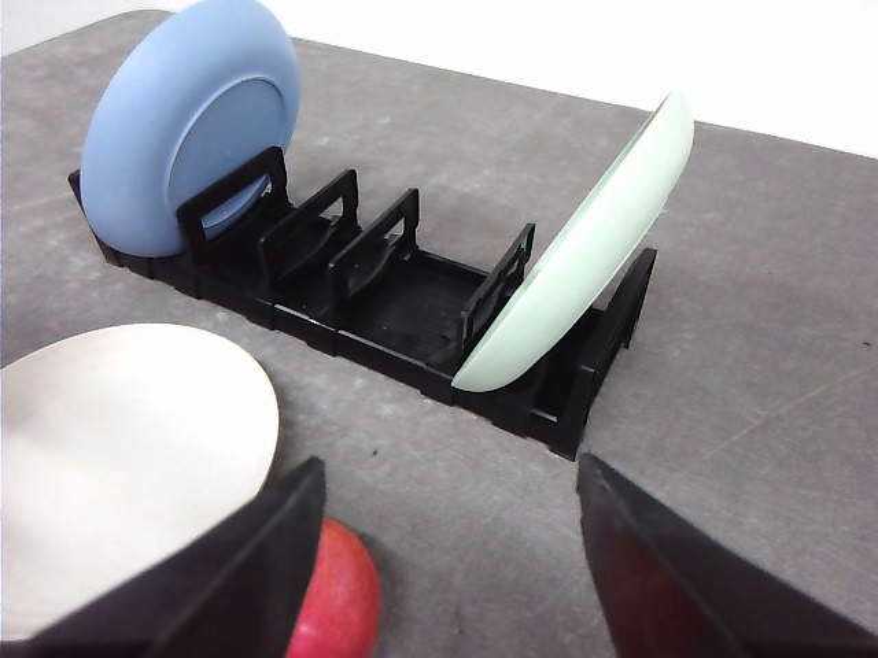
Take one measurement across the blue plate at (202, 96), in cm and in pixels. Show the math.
Real span ~ 17.7 cm
Opposite edges: (88, 219), (281, 26)
Span in pixels = sqrt((281 - 88)**2 + (219 - 26)**2) = 273 px
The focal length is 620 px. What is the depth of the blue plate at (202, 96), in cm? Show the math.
Depth = focal length * real span / span in pixels = 620 * 17.7 / 273 = 40.2 cm
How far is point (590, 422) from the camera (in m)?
0.385
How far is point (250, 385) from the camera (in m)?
0.381
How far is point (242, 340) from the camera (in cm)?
43.6
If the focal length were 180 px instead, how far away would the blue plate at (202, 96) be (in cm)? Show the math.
Depth = focal length * real span / span in pixels = 180 * 17.7 / 273 = 11.7 cm
